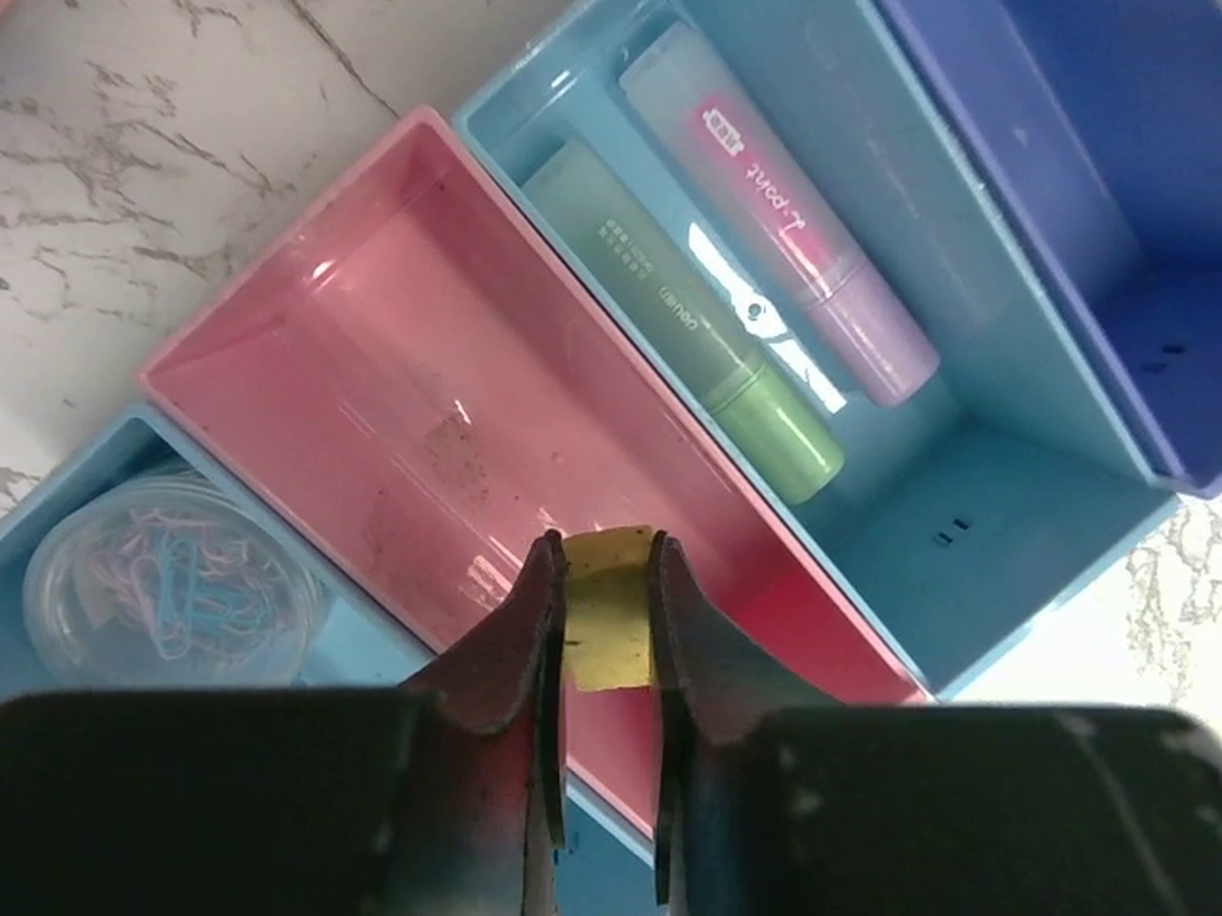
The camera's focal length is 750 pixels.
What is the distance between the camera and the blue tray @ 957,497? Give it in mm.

About 219 mm.

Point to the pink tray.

380,365

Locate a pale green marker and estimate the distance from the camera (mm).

686,327, 201 mm

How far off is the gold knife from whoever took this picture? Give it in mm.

I can't answer that: there isn't a gold knife in the photo.

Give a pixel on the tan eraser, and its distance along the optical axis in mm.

613,621, 147 mm

